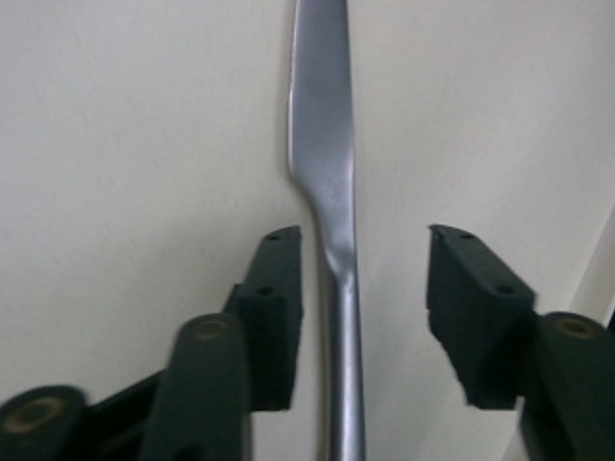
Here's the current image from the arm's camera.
which is nearer, the knife seen at (x=333, y=239) or pixel (x=475, y=248) -> pixel (x=475, y=248)
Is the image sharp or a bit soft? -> A bit soft and grainy
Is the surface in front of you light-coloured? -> Yes, the surface is a pale off-white.
Pixel (x=377, y=225) is less than 19 centimetres from camera, true? -> yes
Estimate depth: pixel (x=519, y=294). Use centimetres. Roughly is fine. -> about 7 centimetres
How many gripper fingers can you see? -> Two
What is the depth value of pixel (x=31, y=83) (centimetres)? Roughly is fine. -> about 11 centimetres
